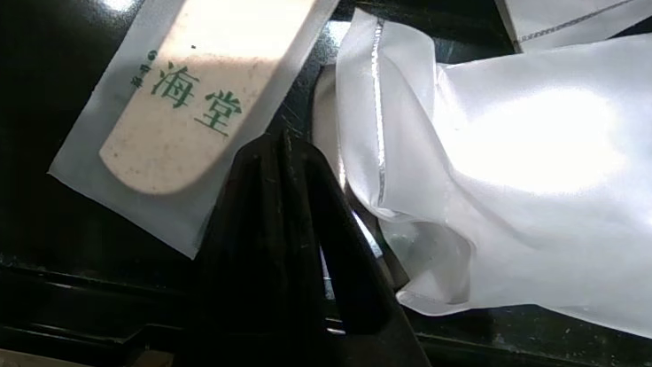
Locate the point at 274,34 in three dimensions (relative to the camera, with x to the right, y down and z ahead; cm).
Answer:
(-1.3, -3.6, 14.0)

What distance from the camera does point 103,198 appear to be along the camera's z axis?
13.8 centimetres

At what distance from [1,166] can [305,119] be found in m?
0.078

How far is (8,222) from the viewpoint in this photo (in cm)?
13.4

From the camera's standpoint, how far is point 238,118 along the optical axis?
139 millimetres

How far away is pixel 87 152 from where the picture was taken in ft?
0.449

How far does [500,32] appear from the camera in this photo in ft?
0.518

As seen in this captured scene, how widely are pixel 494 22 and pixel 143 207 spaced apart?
102 millimetres

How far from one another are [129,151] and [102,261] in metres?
0.029

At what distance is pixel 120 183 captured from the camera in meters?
0.138

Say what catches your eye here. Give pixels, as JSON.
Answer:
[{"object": "white pouch", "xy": [547, 169]}, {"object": "comb packet", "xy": [203, 72]}]

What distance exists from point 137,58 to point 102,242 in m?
0.047

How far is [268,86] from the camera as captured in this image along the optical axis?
14.0 cm

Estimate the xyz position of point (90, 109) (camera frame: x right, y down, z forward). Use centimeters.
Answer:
(-5.9, -1.9, 13.7)

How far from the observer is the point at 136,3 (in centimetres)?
13.8
